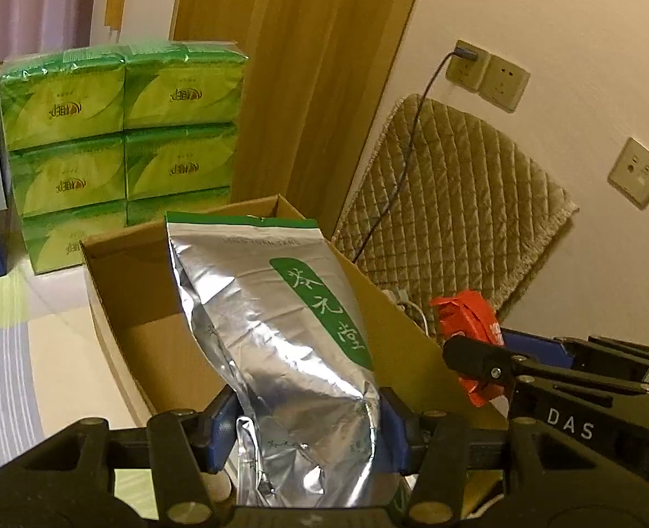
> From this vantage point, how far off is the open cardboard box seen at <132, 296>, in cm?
37.6
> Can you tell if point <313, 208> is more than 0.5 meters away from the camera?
Yes.
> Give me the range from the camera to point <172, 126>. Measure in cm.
41.2
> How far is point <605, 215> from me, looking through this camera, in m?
0.587
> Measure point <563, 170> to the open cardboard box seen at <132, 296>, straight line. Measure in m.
0.690
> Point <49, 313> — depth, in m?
0.384
